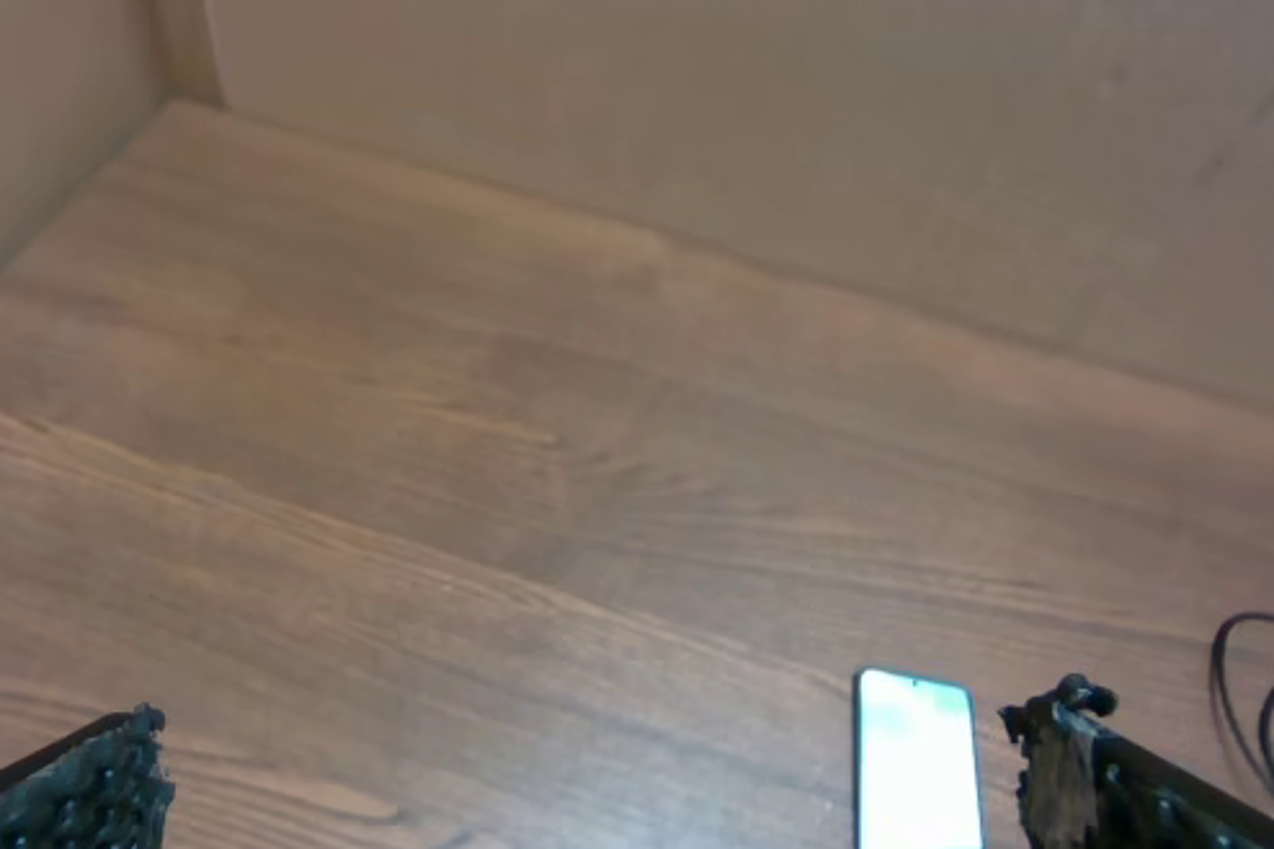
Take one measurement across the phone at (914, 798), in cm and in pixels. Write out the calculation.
Physical size: about 7.8 cm
Edge pixels: (858, 799), (979, 797)
Size in pixels = sqrt((979 - 858)^2 + (799 - 797)^2) = 121 px
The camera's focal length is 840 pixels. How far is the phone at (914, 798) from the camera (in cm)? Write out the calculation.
Depth = focal length * physical size / size in pixels = 840 * 7.8 / 121 = 54.1 cm
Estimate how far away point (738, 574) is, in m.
0.588
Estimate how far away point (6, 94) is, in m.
0.636
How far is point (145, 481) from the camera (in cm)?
57.6
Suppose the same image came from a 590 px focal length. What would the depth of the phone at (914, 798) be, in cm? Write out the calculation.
Depth = focal length * physical size / size in pixels = 590 * 7.8 / 121 = 38.0 cm
